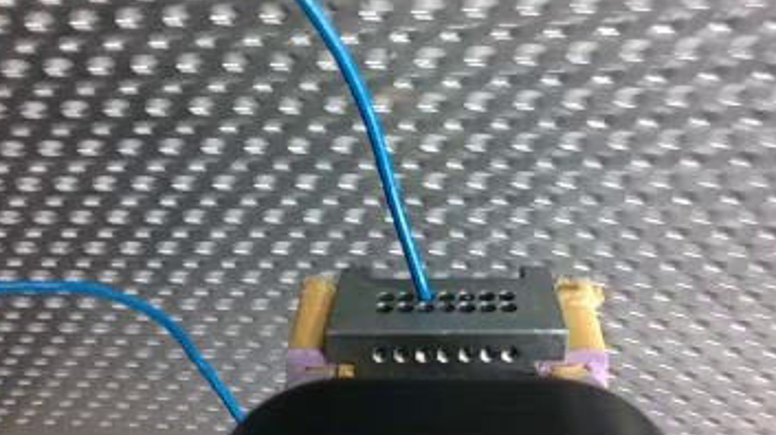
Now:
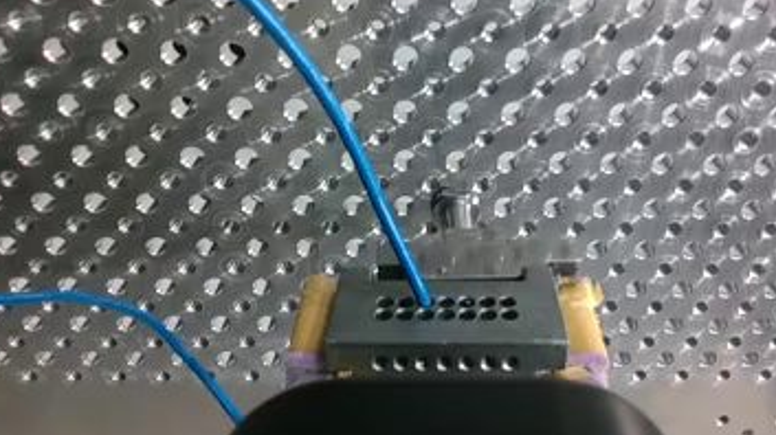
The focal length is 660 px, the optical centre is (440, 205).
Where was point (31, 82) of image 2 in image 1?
[230, 265]
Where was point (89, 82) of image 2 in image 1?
[267, 264]
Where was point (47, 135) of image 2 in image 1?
[240, 293]
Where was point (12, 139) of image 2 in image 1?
[217, 296]
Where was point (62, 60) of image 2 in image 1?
[250, 253]
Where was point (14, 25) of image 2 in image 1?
[218, 234]
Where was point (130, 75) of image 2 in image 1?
[294, 261]
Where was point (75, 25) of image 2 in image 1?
[258, 234]
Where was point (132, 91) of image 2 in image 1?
[296, 269]
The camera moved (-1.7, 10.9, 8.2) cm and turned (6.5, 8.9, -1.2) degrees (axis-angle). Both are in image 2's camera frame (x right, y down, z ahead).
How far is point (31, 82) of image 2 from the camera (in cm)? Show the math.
In image 1: (230, 265)
Lens distortion: small
Without the rotation = (230, 265) rotated by (-6.5, -8.9, 1.2) degrees = (103, 342)
Shift in y = 342 − 82 = 260 px
Pixels from centre = 342 − 205 = 137 px
Depth = (focal length × move down − pixels from centre × move ahead) ÷ shift = (660 × 10.9 − 137 × 8.2) ÷ 260 = (7194 − 1123.4) ÷ 260 = 6070.6 ÷ 260 = 23.3 cm
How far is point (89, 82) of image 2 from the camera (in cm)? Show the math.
In image 1: (267, 264)
Lens distortion: small
Without the rotation = (267, 264) rotated by (-6.5, -8.9, 1.2) degrees = (145, 341)
Shift in y = 341 − 82 = 259 px
Pixels from centre = 341 − 205 = 136 px
Depth = (focal length × move down − pixels from centre × move ahead) ÷ shift = (660 × 10.9 − 136 × 8.2) ÷ 259 = (7194 − 1115.2) ÷ 259 = 6078.8 ÷ 259 = 23.5 cm
